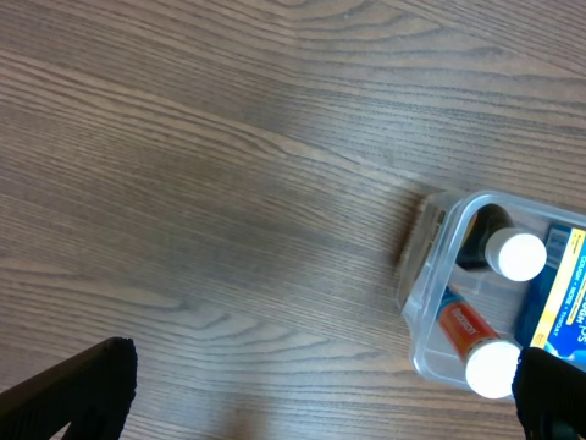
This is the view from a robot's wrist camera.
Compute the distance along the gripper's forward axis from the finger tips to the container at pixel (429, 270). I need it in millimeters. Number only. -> 156
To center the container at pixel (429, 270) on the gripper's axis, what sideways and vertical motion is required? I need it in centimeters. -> right: 7.2 / down: 7.6
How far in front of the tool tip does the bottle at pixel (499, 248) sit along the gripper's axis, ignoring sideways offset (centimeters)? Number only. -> 13.4
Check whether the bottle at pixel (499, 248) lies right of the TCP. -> Yep
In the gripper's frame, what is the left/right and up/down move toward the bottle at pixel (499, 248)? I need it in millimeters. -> right: 105 / down: 46
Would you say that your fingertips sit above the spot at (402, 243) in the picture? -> Nope
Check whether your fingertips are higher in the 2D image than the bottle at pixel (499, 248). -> Nope
